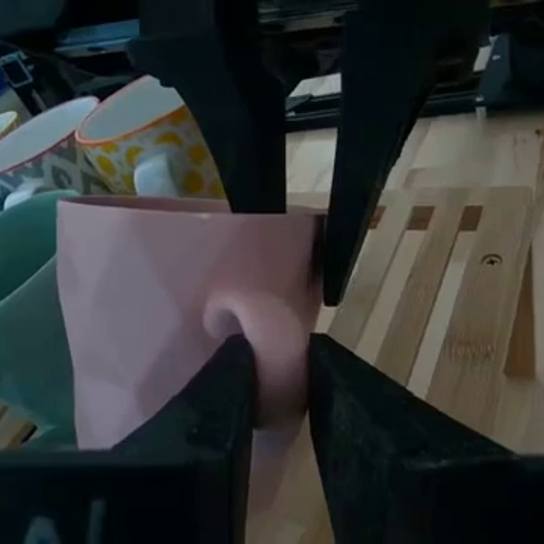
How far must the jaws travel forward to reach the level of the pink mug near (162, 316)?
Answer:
1.6 centimetres
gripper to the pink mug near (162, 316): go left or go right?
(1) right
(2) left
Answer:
2
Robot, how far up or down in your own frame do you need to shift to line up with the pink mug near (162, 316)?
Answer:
0.4 centimetres up
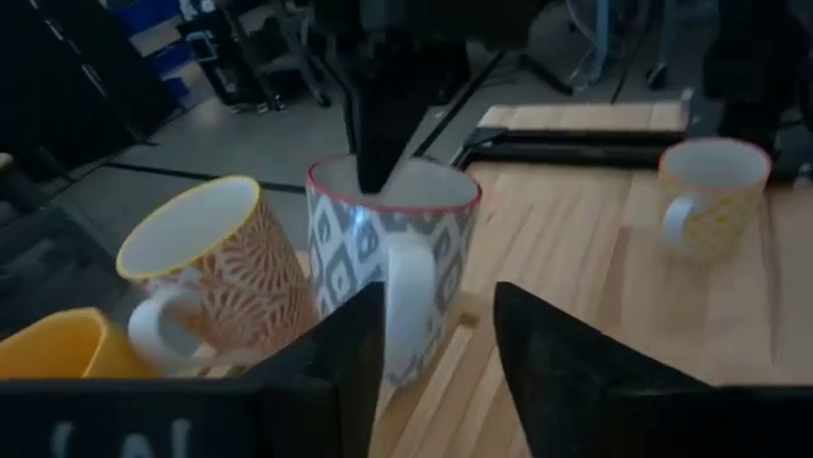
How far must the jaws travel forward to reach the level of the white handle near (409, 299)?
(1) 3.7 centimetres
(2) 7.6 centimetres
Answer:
1
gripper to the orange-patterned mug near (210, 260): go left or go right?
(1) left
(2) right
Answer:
1
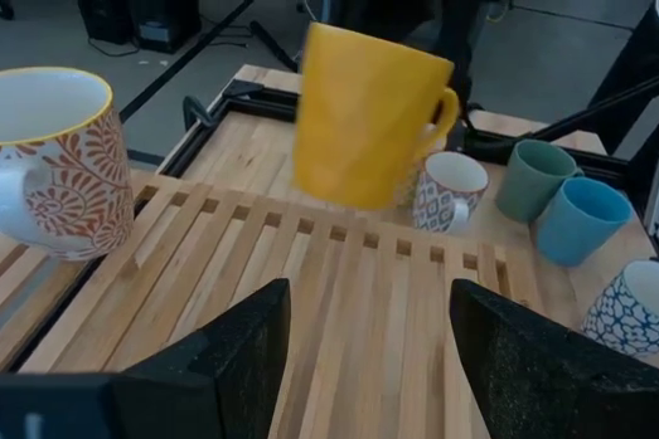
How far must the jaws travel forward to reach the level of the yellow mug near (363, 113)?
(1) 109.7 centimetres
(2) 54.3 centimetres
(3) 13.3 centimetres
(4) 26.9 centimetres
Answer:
3
